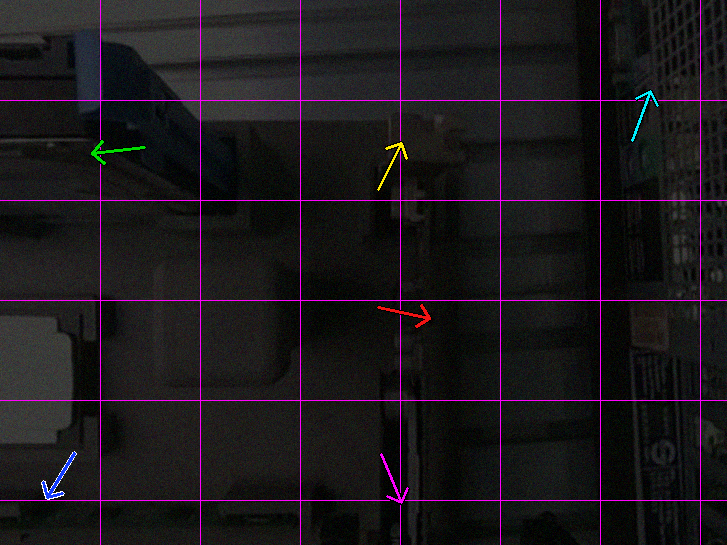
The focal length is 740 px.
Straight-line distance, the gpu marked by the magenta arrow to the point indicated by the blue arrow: 6.3 in.
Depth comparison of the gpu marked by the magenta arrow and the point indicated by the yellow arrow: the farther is the gpu marked by the magenta arrow.
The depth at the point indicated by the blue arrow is 12.0 in.
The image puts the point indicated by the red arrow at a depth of 9.1 in.
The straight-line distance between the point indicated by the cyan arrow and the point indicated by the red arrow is 4.5 in.
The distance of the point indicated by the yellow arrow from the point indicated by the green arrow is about 2.8 in.
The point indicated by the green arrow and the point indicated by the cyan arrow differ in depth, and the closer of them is the point indicated by the green arrow.
